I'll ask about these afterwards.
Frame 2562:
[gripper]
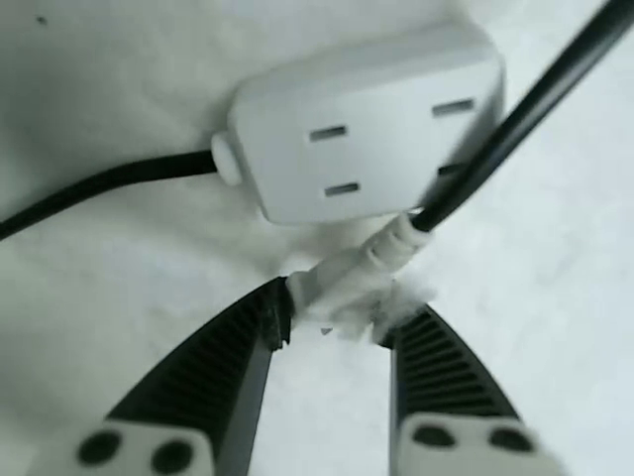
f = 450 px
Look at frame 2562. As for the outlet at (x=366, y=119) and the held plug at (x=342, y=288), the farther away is the held plug.
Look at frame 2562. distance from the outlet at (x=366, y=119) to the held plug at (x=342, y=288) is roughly 0.045 meters
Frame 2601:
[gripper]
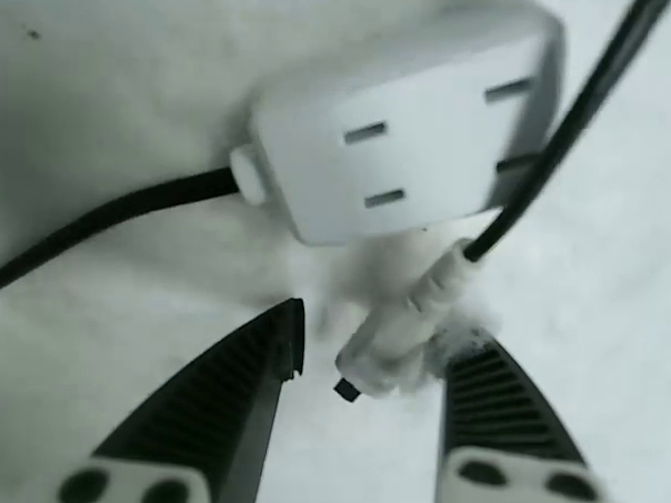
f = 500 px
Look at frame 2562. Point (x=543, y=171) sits 0.105 meters from the camera.
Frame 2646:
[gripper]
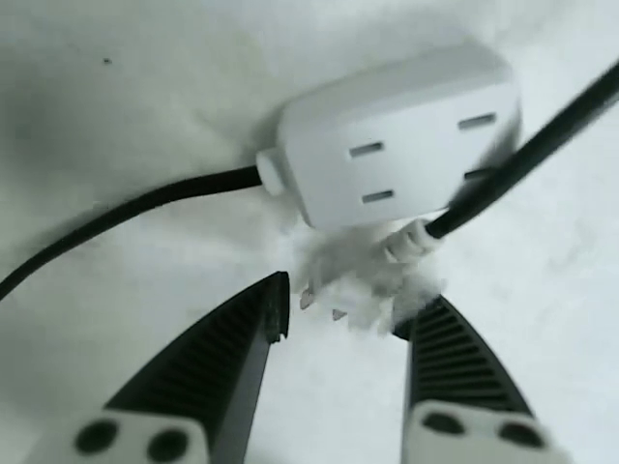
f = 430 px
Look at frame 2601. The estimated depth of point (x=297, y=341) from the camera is 0.122 meters.
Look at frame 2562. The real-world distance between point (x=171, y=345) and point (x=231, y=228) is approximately 0.054 meters.
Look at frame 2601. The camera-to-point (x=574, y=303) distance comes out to 0.121 meters.
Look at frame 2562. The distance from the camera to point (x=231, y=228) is 0.118 meters.
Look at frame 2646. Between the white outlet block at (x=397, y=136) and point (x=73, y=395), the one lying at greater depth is point (x=73, y=395).
